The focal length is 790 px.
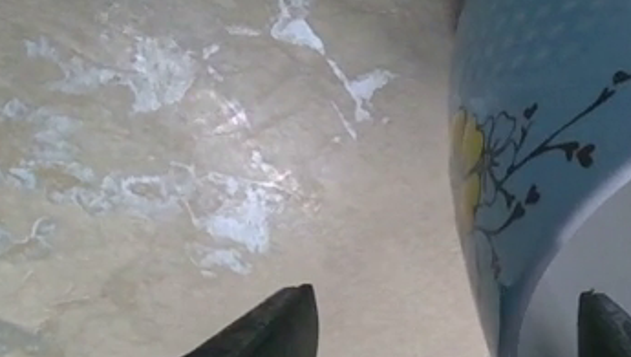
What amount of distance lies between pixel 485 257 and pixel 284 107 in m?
0.100

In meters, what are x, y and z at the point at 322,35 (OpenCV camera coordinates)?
(0.002, -0.035, 0.195)

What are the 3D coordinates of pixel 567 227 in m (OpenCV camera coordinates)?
(0.033, 0.006, 0.099)

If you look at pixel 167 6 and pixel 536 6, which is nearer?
pixel 536 6

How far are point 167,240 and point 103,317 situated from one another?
0.033 meters

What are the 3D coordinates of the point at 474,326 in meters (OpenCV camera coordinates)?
(0.053, 0.050, 0.261)

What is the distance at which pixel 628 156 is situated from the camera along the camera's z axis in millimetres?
95

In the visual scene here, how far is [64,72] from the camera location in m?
0.196

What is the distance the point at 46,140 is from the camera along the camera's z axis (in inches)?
8.11

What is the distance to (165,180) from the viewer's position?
0.707ft

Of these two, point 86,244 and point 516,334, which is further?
point 86,244

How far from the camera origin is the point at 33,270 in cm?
22.8

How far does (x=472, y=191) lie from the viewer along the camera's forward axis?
0.413ft

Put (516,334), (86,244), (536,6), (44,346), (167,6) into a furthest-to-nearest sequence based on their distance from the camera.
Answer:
(44,346) → (86,244) → (167,6) → (536,6) → (516,334)

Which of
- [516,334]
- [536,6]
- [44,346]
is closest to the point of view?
[516,334]

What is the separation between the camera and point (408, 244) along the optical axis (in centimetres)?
23.7

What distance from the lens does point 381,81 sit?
0.204 meters

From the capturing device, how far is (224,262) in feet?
0.768

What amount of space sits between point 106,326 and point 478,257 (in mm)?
152

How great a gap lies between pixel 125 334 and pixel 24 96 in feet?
0.264

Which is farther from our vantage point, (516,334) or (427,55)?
(427,55)

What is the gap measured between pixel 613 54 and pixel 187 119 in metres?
0.121

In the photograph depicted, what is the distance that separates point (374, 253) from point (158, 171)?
66mm
